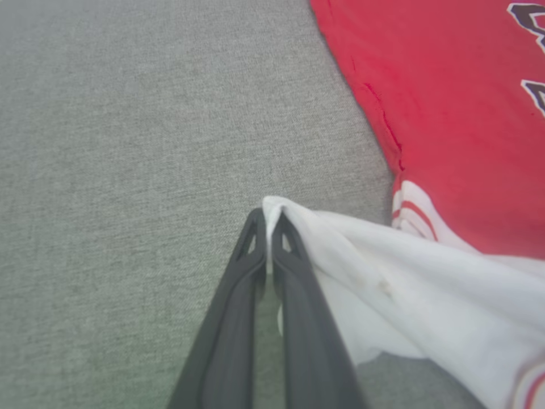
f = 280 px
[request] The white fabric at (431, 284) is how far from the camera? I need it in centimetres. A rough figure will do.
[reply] 10 cm from the camera.
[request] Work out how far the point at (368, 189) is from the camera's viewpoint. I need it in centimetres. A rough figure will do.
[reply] 13 cm.
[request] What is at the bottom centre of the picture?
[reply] Dark gripper fingers
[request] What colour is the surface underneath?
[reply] The surface is grey.
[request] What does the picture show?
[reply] A dark gripper pinches the white part of a red and white garment lying on a grey fabric surface.
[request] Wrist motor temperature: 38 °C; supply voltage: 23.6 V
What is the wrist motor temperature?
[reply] 38 °C
